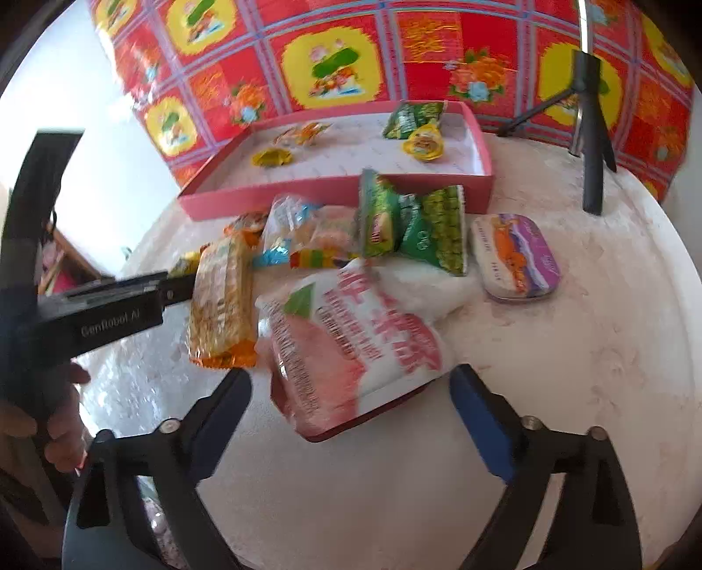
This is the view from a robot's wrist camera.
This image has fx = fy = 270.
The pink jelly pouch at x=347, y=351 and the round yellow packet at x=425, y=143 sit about 19.2 cm from each other.
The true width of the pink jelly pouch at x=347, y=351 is 6.4 cm.
